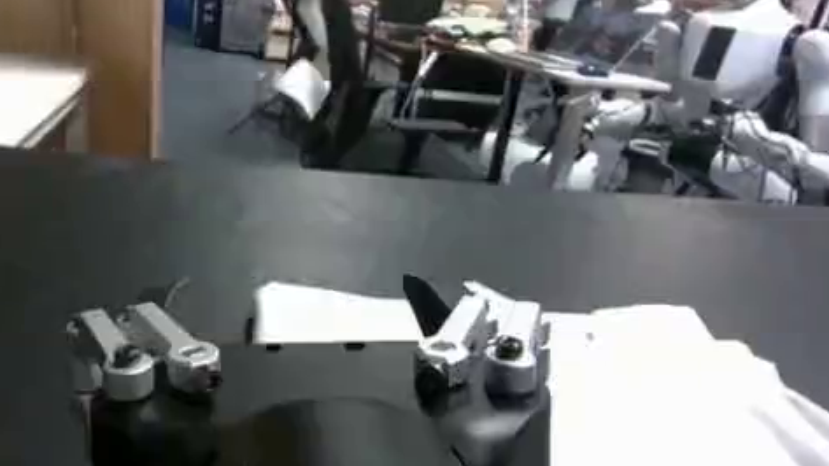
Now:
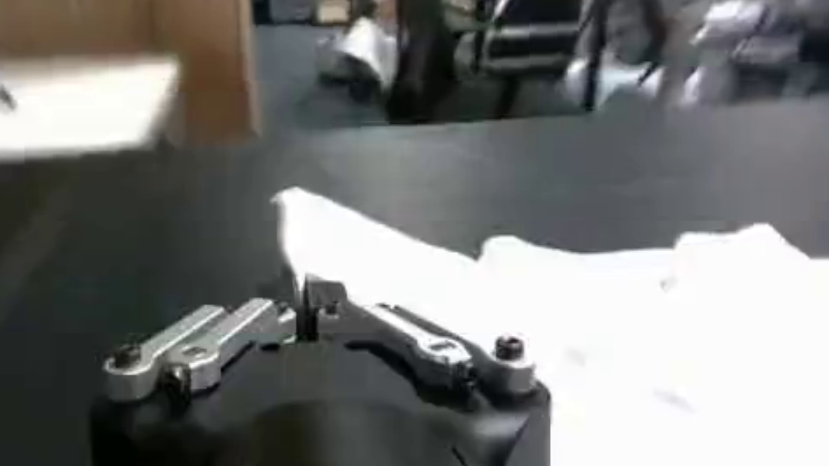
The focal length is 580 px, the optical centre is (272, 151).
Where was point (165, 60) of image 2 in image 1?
[80, 69]
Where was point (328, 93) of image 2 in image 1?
[258, 126]
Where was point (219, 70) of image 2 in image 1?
[127, 87]
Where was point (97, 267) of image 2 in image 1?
out of view
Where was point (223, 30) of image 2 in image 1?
[140, 49]
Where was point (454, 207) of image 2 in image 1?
[273, 245]
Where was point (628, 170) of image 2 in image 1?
[441, 233]
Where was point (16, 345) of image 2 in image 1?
out of view
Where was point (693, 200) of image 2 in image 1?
[481, 266]
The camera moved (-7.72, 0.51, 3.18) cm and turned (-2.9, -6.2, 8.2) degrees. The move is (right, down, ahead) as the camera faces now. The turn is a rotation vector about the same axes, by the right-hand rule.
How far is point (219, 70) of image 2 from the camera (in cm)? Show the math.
Same point in image 1: (127, 87)
Lens distortion: small
Without the rotation = (127, 87) rotated by (2.9, 6.2, -8.2) degrees = (182, 76)
Shift in x = 182 − 219 = -37 px
Pixels from centre = 182 − 272 = -90 px
Depth = (focal length × move right − pixels from centre × move ahead) / shift = (580 × (-7.72) − (-90) × 3.18) / (-37) = (-4477.6 − (-286.2)) / (-37) = -4191.4 / (-37) = 113.3 cm
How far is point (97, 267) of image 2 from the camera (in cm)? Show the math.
Same point in image 1: out of view, so can't triangulate
Estimated depth ≈ 39.5 cm
